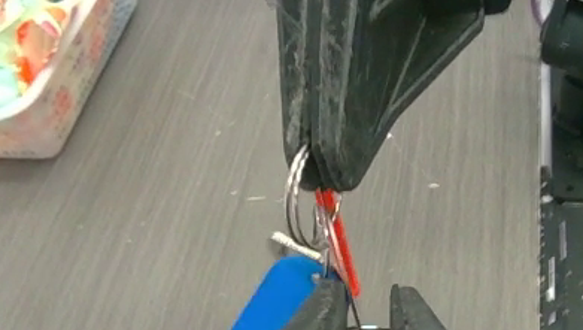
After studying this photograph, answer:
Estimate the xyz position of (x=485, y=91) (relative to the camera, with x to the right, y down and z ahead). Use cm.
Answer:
(20.2, -7.6, 65.6)

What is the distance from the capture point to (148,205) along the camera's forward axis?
2.143ft

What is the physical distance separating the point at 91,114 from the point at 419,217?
400 mm

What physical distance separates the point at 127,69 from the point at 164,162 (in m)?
0.171

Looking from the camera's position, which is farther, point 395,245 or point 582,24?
point 395,245

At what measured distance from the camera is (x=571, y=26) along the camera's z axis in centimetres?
50.0

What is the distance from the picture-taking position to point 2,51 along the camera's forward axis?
639 mm

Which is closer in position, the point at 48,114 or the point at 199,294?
the point at 199,294

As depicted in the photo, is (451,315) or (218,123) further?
(218,123)

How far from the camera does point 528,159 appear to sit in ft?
1.928

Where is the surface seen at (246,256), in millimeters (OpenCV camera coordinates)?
(-39, 82, 587)

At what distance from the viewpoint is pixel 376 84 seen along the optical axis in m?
0.143

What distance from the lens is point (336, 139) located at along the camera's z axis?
12.9cm

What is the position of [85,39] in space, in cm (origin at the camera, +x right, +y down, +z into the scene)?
(-21.7, -13.3, 73.6)

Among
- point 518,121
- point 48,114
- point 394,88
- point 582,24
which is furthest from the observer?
point 48,114

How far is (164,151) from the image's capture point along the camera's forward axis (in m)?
0.699

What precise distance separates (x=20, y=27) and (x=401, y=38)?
0.556m

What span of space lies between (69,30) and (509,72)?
45.1 cm

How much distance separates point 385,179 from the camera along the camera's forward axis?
60.8 centimetres

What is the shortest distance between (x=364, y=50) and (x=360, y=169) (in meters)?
0.025

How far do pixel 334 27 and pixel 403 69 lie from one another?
3.7 cm

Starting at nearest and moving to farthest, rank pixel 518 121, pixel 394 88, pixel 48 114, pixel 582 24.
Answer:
pixel 394 88 < pixel 582 24 < pixel 518 121 < pixel 48 114

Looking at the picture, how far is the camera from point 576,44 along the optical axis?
0.499 m
